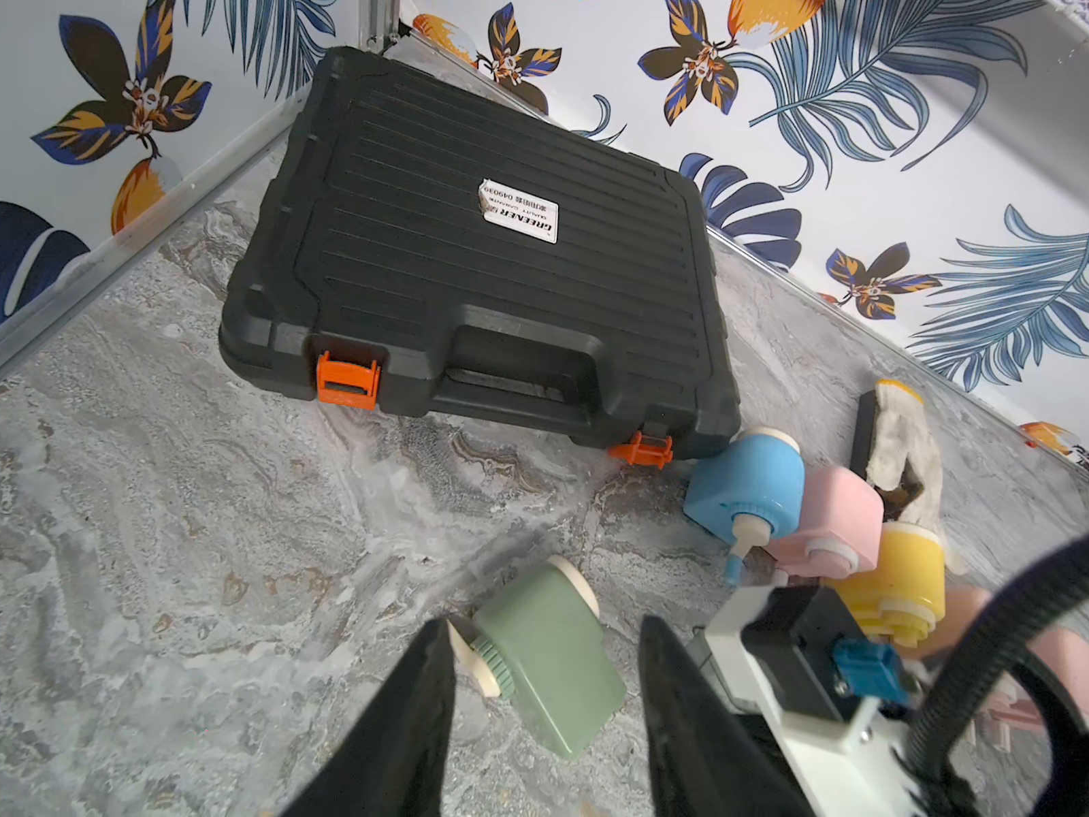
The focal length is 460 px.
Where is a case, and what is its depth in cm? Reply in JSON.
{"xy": [477, 267], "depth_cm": 32.3}
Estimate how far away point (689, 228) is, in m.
0.431
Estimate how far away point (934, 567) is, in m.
0.352
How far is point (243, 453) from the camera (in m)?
0.294
